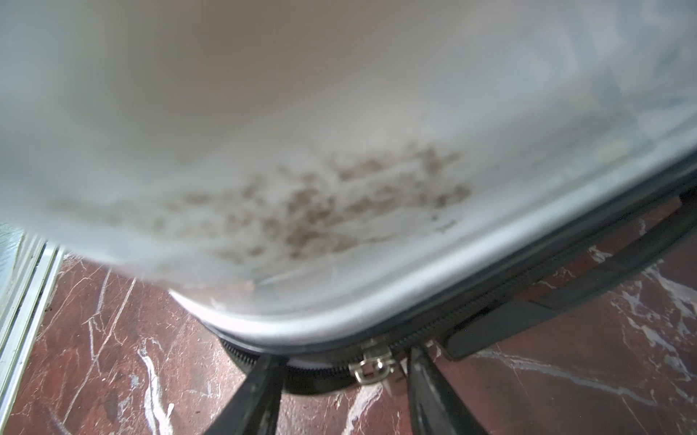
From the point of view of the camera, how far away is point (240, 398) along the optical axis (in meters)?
0.07

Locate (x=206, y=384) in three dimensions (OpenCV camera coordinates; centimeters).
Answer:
(-12.5, 14.6, 22.6)

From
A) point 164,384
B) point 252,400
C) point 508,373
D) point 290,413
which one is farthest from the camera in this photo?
point 164,384

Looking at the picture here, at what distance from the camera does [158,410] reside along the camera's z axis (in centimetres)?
22.5

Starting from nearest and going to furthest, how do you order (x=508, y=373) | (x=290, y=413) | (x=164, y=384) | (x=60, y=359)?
1. (x=508, y=373)
2. (x=290, y=413)
3. (x=164, y=384)
4. (x=60, y=359)

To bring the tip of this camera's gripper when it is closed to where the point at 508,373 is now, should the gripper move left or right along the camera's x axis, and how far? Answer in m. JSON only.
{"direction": "right", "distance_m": 0.119}

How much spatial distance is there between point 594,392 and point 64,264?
2.010ft

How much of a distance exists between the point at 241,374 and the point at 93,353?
193 millimetres

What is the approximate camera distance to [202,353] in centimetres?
24.1

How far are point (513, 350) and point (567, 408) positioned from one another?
0.125ft

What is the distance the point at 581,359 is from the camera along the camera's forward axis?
16.9cm

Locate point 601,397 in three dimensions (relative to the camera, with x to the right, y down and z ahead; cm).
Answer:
(16.8, 11.0, 15.9)

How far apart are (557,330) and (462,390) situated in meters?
0.08

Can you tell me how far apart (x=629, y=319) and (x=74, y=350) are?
52.9 centimetres

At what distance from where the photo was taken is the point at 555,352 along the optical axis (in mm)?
175

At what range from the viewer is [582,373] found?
0.545 feet

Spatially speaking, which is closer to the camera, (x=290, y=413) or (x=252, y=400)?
(x=252, y=400)

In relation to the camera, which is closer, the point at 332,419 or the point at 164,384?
the point at 332,419

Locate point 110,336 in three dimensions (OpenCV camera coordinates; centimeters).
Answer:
(-26.4, 13.0, 27.8)

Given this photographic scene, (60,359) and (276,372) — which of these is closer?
(276,372)

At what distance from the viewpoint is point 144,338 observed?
266 mm

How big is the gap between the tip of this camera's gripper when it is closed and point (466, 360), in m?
0.14

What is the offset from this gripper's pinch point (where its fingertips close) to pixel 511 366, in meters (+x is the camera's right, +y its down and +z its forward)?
(0.122, 0.052, 0.082)

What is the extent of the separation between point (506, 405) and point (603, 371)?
67mm

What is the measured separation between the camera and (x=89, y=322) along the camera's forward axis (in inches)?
11.64

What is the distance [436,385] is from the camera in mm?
71

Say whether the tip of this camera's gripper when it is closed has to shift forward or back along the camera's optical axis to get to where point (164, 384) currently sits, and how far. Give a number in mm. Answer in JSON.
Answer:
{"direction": "forward", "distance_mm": 140}
